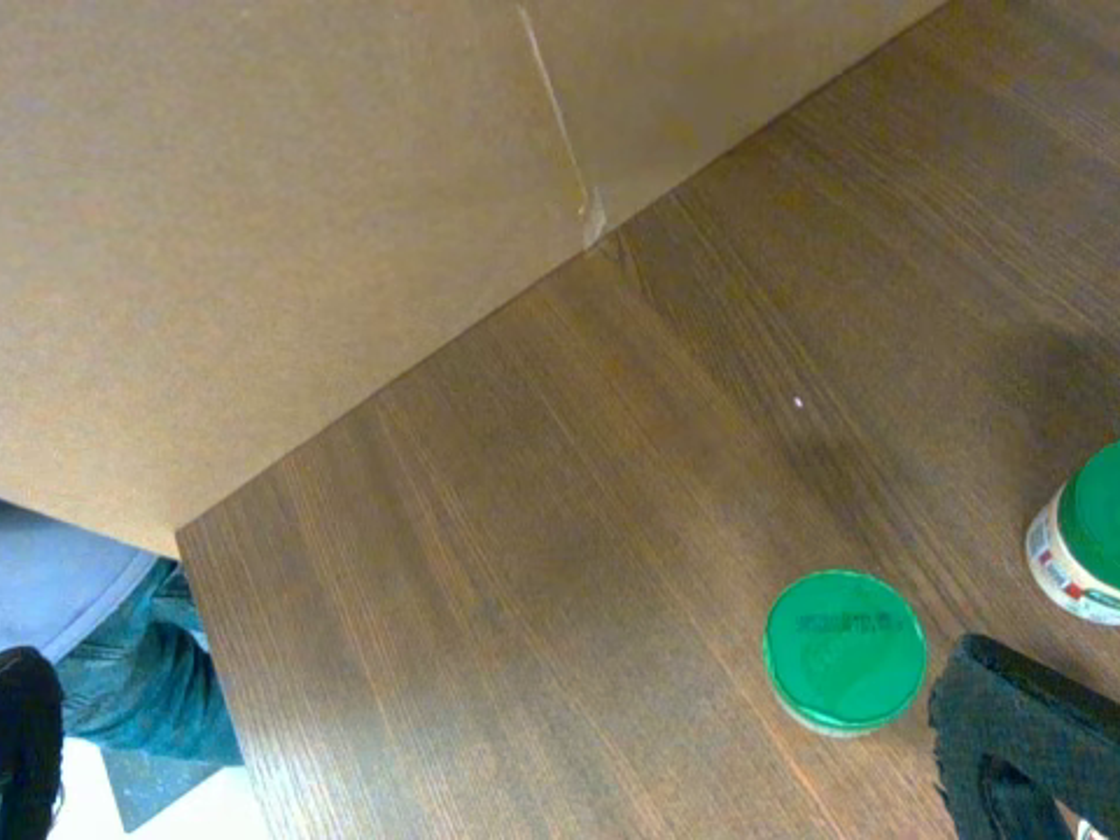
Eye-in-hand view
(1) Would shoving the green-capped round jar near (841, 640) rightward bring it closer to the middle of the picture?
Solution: no
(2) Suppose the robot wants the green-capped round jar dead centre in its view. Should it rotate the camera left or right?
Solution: right
